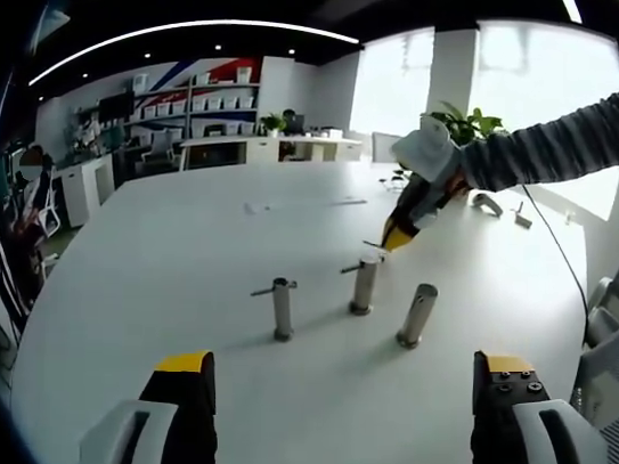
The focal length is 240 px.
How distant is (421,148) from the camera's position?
24.3cm

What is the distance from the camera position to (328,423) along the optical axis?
5.23 inches

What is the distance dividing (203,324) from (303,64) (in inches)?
234.15

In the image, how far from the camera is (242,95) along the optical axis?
4.344m

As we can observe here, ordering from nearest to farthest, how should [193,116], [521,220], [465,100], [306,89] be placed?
[521,220]
[465,100]
[193,116]
[306,89]

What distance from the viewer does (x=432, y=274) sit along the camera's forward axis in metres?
0.318

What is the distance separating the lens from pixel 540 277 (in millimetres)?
308

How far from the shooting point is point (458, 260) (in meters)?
0.356

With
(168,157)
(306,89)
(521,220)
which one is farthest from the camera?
(306,89)

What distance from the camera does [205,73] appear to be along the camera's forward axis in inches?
151.36

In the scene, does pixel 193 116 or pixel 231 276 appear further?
pixel 193 116

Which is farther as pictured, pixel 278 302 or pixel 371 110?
pixel 371 110

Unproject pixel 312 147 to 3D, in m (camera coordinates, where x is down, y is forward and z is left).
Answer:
(-1.266, 3.483, -0.031)

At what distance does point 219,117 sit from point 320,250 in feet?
16.068

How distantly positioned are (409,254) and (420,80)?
11.242ft

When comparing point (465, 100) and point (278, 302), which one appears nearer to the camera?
point (278, 302)

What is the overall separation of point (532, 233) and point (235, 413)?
0.908 metres

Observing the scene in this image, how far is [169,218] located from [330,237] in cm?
33.8

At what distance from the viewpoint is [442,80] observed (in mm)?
2155

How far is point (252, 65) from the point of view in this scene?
4.279m

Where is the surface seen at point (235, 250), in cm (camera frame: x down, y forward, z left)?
(2.6, 34.9, 11.1)

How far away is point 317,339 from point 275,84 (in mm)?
5552

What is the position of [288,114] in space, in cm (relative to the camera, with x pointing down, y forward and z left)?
(-187.8, 355.1, 36.7)
